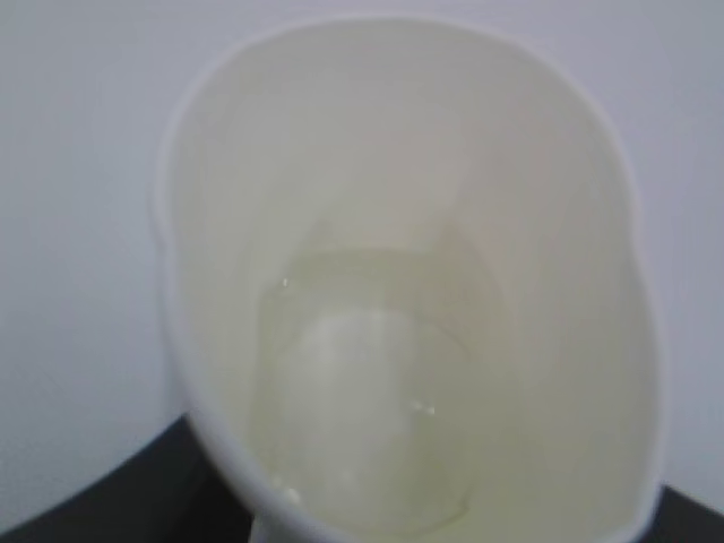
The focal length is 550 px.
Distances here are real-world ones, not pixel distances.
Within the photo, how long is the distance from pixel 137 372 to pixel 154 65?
0.180m

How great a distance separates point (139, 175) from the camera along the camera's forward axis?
21.8 centimetres

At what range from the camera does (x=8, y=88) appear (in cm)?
25.5

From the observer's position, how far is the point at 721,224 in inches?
8.80

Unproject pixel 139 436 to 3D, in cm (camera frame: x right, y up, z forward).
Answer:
(-5.8, -4.7, 14.5)

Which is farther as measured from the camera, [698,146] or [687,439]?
[698,146]

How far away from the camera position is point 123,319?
6.71 inches

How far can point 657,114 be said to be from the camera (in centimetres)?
28.0

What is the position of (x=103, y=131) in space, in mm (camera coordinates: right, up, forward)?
(-109, 51, 237)

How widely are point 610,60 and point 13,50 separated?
0.318 m

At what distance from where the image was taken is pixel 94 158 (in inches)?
8.79

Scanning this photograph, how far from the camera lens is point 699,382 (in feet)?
0.560

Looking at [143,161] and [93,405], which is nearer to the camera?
[93,405]

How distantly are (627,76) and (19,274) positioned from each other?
0.989 feet

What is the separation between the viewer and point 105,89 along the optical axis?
0.854 ft

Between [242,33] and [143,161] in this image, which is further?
[242,33]

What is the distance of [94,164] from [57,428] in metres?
0.113

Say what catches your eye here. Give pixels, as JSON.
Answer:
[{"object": "cup", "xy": [408, 283]}]
